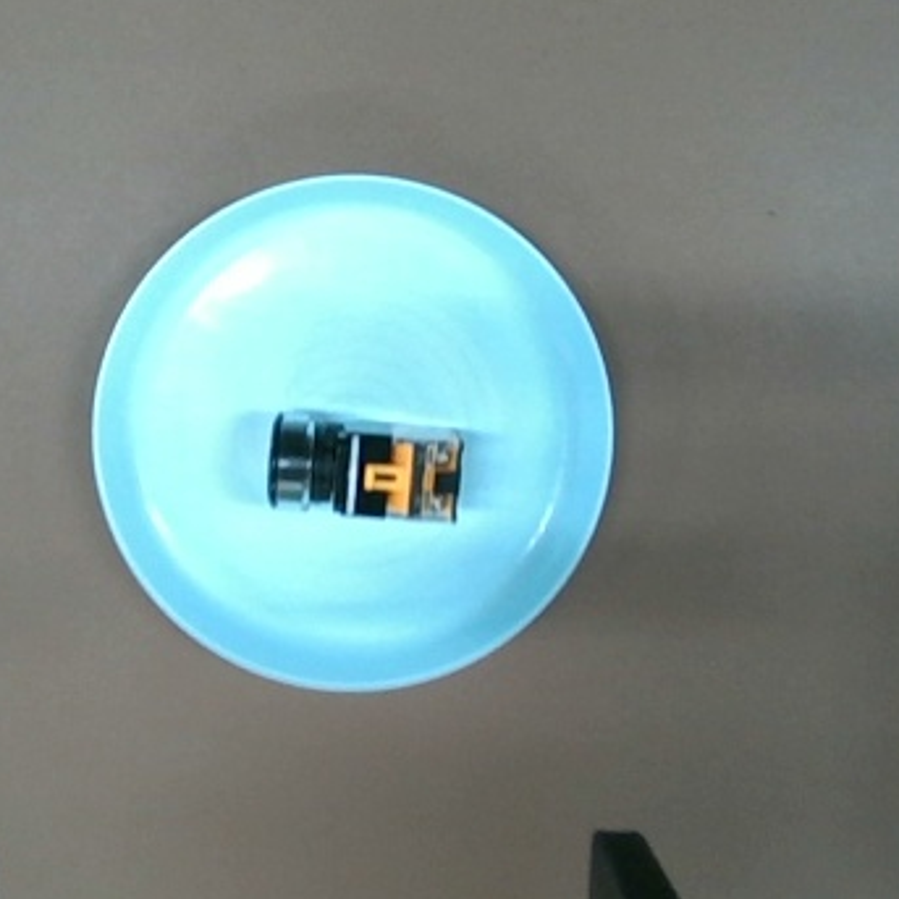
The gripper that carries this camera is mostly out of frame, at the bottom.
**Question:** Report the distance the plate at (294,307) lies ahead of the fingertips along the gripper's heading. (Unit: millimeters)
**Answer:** 213 mm

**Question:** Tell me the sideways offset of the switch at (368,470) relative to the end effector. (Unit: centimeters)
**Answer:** right 1.5 cm

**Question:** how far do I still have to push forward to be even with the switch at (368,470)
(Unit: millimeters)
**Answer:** 187 mm

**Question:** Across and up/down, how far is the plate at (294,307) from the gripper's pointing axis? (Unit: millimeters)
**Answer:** left 12 mm and up 114 mm

